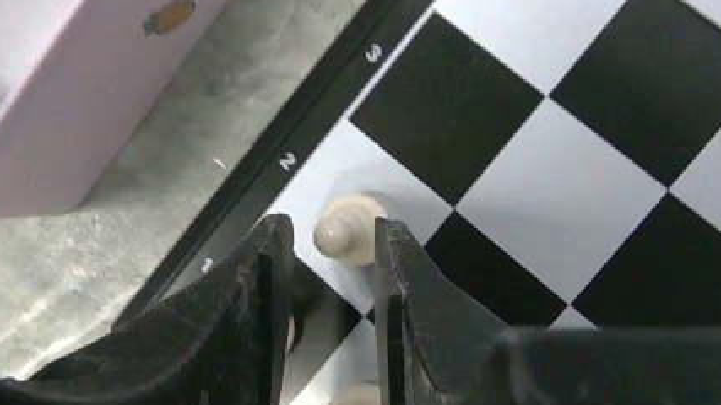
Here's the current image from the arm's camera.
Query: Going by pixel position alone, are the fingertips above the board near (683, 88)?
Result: no
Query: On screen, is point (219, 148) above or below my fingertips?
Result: above
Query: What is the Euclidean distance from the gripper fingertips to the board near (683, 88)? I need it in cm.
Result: 7.9 cm
